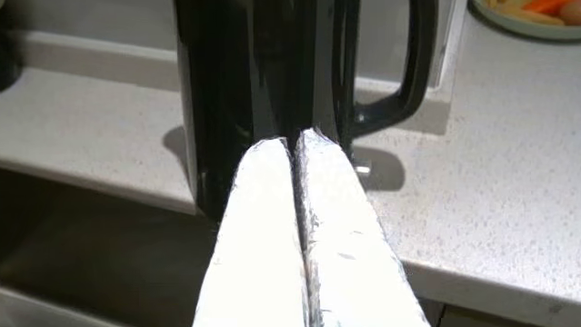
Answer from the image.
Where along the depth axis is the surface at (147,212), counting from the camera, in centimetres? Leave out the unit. 54.9
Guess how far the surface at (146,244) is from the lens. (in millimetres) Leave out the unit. 576
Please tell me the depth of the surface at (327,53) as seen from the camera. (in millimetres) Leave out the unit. 422
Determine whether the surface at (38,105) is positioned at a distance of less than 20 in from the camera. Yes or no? No.
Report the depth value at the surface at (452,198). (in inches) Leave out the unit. 21.3
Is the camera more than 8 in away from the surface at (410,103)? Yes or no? Yes.
